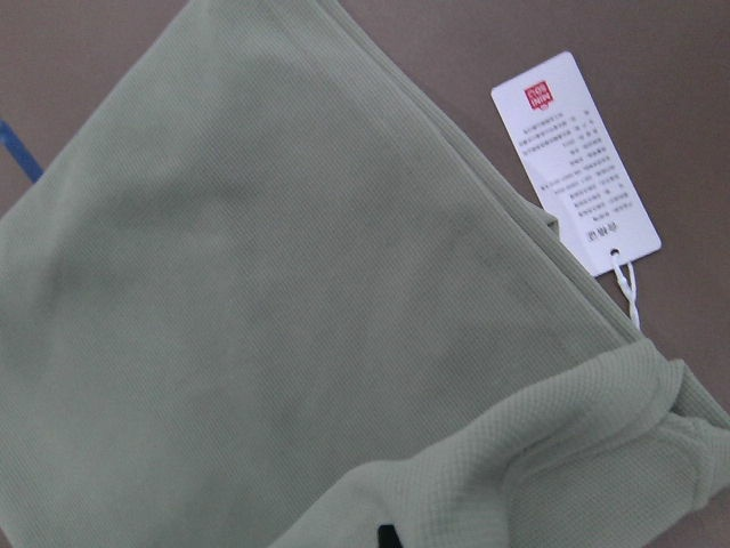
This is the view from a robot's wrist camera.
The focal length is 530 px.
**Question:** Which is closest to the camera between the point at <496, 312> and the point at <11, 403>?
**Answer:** The point at <496, 312>.

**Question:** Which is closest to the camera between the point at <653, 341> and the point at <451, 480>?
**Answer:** The point at <451, 480>.

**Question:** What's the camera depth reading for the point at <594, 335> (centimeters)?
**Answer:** 24.0 centimetres.

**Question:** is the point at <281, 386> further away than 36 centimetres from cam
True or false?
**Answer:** False.

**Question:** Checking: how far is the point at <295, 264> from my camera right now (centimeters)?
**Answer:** 26.9 centimetres.

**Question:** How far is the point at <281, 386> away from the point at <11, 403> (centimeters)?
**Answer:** 16.2 centimetres.

